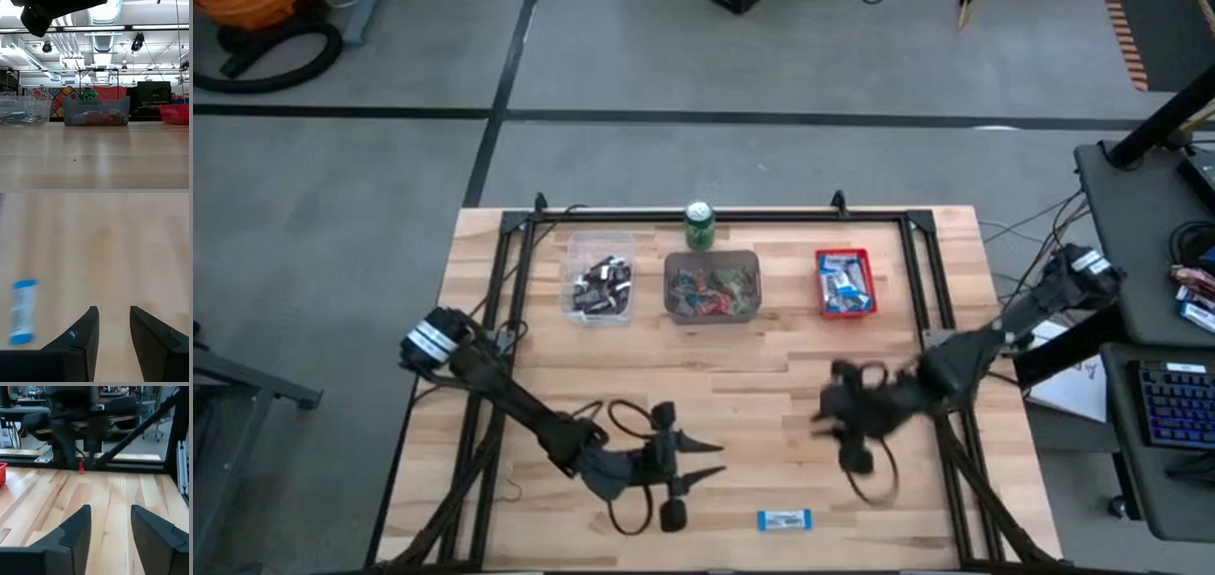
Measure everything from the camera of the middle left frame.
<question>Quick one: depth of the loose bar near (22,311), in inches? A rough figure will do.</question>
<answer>Seen from the camera, the loose bar near (22,311) lies at a depth of 10 inches.</answer>
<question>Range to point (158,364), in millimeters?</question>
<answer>The distance from the camera to point (158,364) is 68 millimeters.</answer>
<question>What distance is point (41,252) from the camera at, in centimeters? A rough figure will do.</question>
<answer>Point (41,252) is at a depth of 29 centimeters.</answer>
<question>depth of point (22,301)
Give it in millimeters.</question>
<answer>In camera coordinates, point (22,301) has a depth of 265 millimeters.</answer>
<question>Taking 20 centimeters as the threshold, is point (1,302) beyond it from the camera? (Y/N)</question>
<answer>Y.</answer>
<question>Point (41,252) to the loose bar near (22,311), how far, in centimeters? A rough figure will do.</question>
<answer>Straight-line distance, point (41,252) to the loose bar near (22,311): 10 centimeters.</answer>
